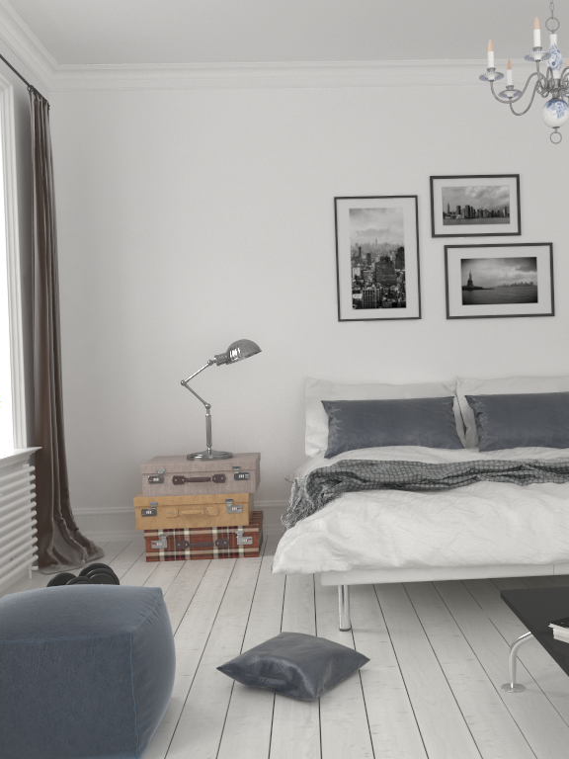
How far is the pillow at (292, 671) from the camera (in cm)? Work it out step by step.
Endpoints: (217, 668), (368, 658)
Real size: about 51.7 cm
Apparent size = sqrt((368 - 217)^2 + (668 - 658)^2) = 151 px
Focal length: about 880 px
Depth = focal length * real size / apparent size = 880 * 51.7 / 151 = 301.3 cm
